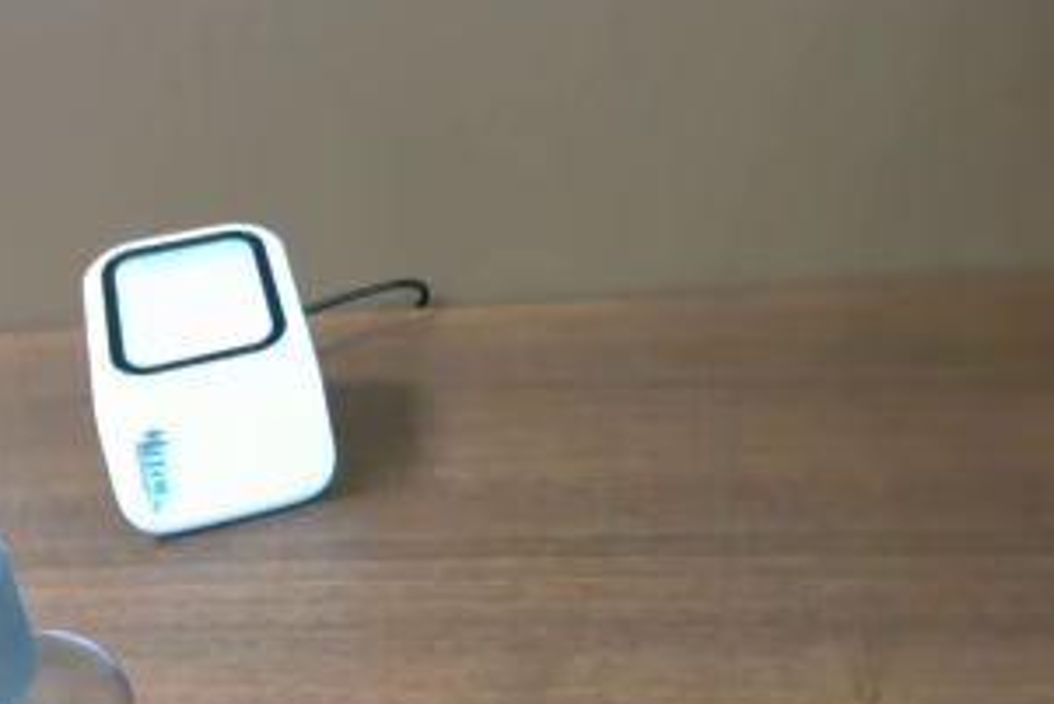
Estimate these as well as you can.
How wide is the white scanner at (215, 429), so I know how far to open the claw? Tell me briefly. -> About 3.4 inches across.
